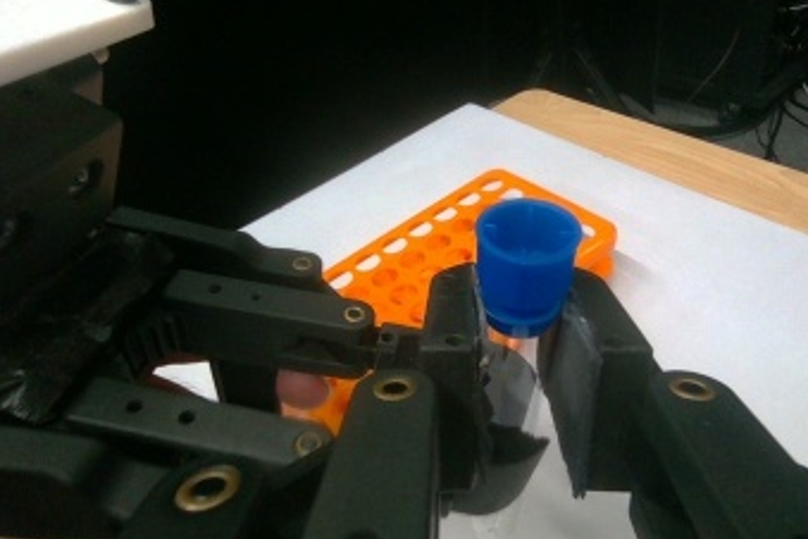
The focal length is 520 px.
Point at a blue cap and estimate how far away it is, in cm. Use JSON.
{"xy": [527, 227], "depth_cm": 7.5}
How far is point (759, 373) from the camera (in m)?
0.292
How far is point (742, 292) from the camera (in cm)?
33.5
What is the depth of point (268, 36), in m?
0.937
